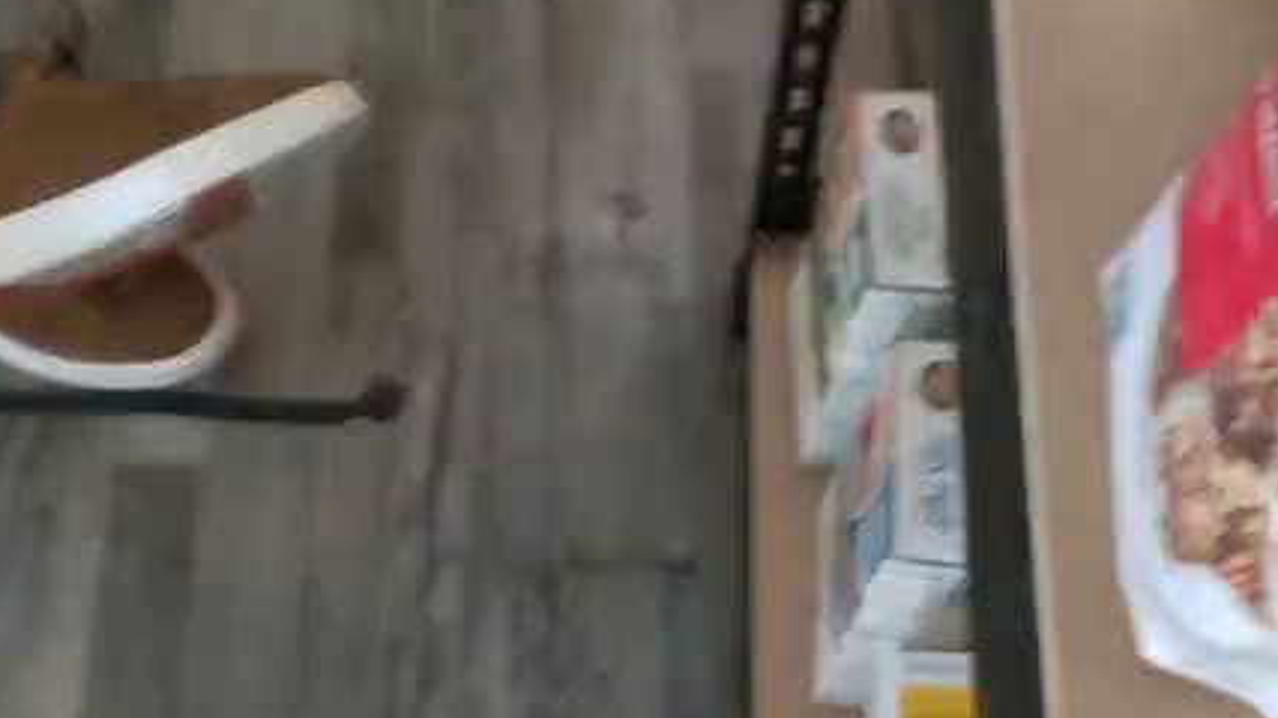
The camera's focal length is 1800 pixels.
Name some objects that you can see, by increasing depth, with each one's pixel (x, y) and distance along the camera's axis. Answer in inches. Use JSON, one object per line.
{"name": "white box", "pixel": [881, 234], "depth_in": 36.2}
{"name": "white box", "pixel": [845, 659], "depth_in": 39.0}
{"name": "white box", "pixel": [827, 405], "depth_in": 40.2}

